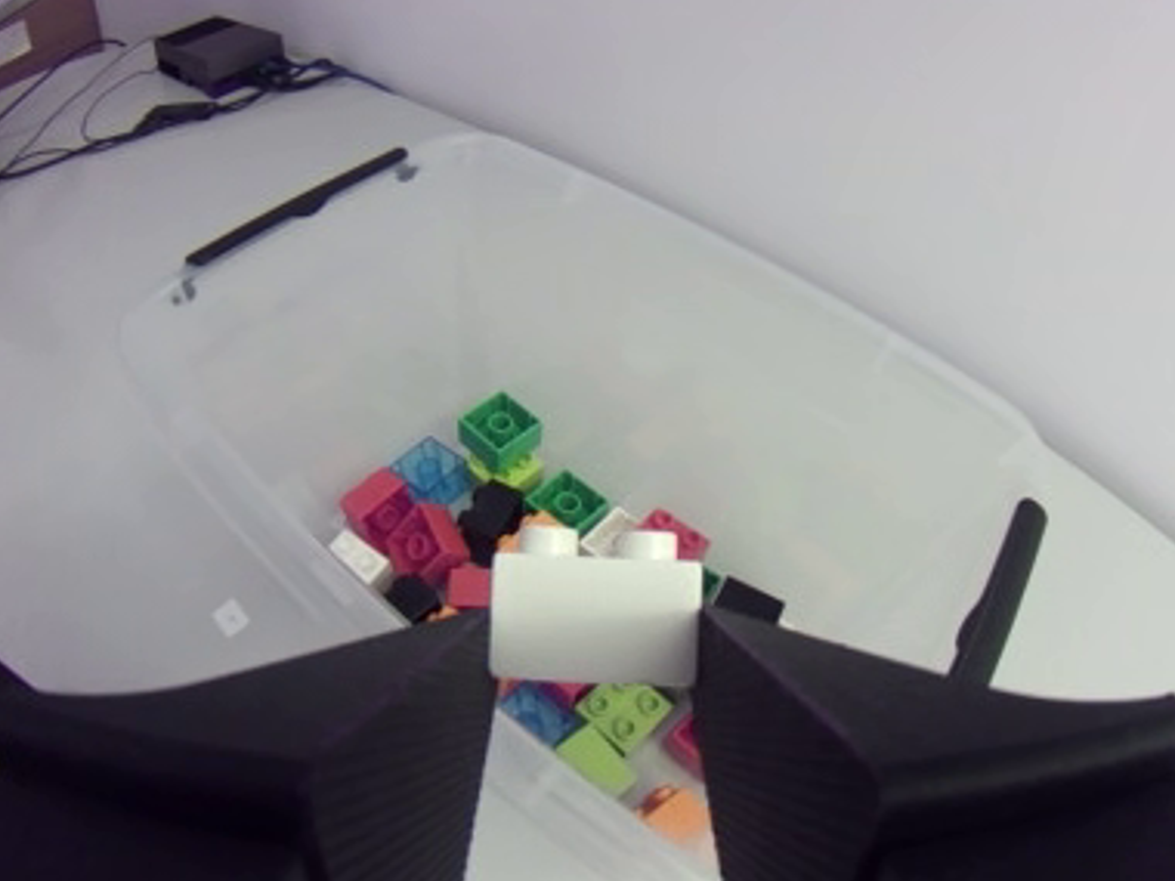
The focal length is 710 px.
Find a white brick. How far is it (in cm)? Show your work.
Position in the image: (592, 613)
Edge pixels: (491, 601), (698, 612)
Apparent span = √((698 − 491)² + (612 − 601)²) = 207 px
Actual span ≈ 3.0 cm
Depth = focal length × actual span ÷ apparent span = 710 × 3.0 ÷ 207 = 10.3 cm
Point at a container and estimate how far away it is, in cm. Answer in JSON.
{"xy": [848, 428], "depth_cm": 25.0}
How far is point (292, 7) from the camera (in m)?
0.778
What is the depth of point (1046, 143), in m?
0.357
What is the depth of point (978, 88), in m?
0.367
